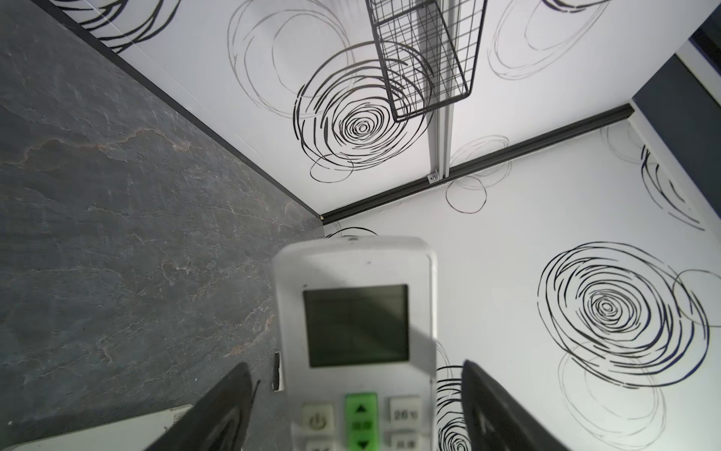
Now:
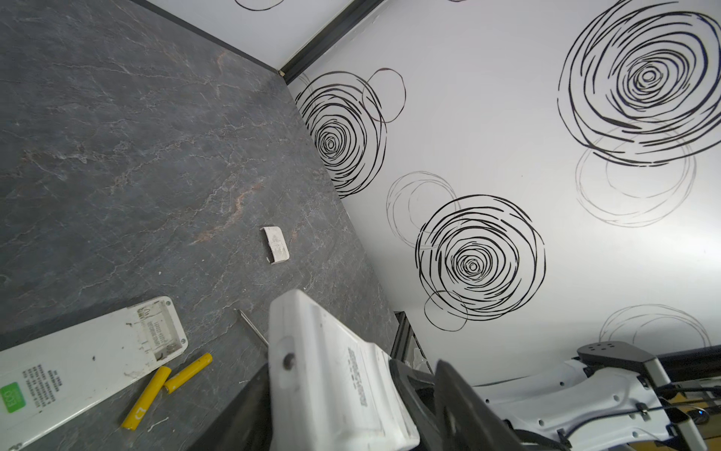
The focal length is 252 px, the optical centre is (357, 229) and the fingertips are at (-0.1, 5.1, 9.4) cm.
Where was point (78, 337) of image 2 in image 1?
[131, 430]
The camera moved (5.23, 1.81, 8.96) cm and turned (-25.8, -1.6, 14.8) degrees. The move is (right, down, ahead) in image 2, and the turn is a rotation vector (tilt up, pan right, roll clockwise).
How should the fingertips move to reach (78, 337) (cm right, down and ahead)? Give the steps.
In image 1: (131, 430)
Lens distortion: small
Without the rotation = (131, 430) rotated by (25.8, 1.6, -14.8) degrees = (224, 320)
Parallax in x = 224 − 78 = 146 px
Pixels from centre = 224 − 357 = -133 px
Depth = (focal length × move right − pixels from centre × move ahead) / parallax = (252 × 5.23 − (-133) × 8.96) / 146 = (1317.96 − (-1191.68)) / 146 = 2509.64 / 146 = 17.2 cm
Right of the camera ≈ -19.2 cm
Down from the camera ≈ 6.9 cm
From the fingertips = (right, down, depth) − fingertips = (-19.2, 6.9, 17.2) − (-0.1, 5.1, 9.4) = (-19.1, 1.8, 7.8) cm
Would closing now pinch that exact spot? no
